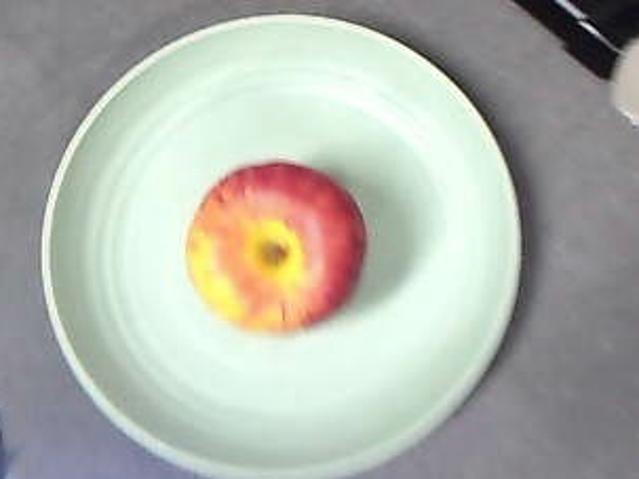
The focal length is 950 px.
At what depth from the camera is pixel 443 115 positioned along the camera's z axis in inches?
15.84

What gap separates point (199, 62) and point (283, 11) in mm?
50

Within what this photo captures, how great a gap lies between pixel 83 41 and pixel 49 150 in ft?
0.174

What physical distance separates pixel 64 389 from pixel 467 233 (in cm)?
18.6

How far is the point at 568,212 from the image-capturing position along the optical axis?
1.350ft

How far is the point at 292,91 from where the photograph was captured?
42.3 cm

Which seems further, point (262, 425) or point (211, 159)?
point (211, 159)

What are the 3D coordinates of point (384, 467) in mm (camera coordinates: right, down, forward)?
(28, 96, 400)

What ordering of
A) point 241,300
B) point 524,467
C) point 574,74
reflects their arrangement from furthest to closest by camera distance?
point 574,74, point 524,467, point 241,300

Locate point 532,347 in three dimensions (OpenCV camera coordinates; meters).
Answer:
(0.091, 0.046, 0.403)

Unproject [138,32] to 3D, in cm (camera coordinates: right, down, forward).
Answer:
(-8.3, -9.4, 43.8)

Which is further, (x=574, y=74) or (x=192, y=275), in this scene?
(x=574, y=74)

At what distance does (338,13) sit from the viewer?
433 mm

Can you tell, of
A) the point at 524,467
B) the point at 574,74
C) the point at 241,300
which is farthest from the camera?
the point at 574,74

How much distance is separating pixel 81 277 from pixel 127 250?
0.023 m

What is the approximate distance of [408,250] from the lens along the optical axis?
412mm

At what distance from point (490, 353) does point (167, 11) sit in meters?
0.212

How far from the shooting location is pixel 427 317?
0.402m

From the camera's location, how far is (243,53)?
415mm

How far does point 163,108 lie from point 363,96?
0.286ft

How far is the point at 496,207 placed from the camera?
0.394 m

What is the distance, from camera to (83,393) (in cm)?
41.2

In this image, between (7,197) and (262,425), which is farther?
(7,197)
